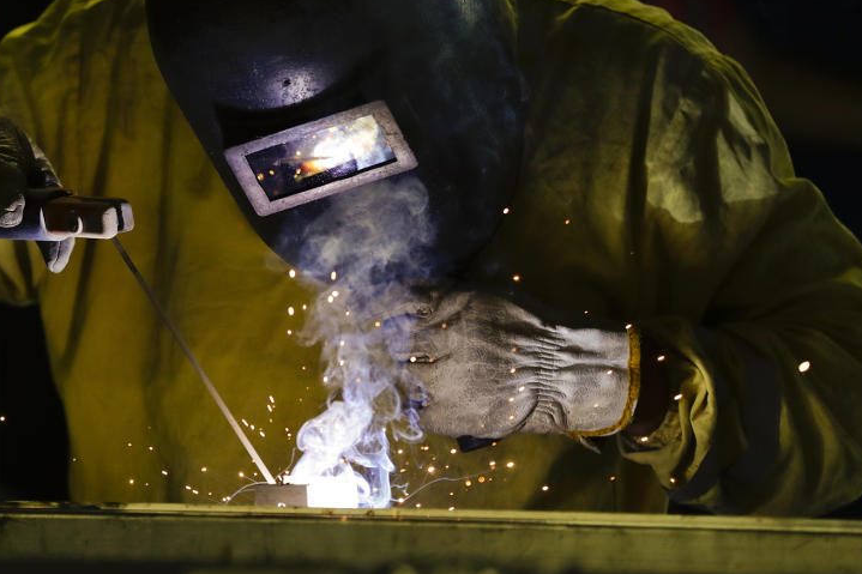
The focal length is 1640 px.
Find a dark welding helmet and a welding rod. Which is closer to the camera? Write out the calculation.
Dark welding helmet: at (342, 55), depth ≈ 102.6 cm
Welding rod: at (193, 362), depth ≈ 119.0 cm
Depths: 102.6 < 119.0
Answer: dark welding helmet
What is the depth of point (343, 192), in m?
1.059
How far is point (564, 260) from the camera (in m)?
1.152
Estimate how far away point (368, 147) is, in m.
1.041
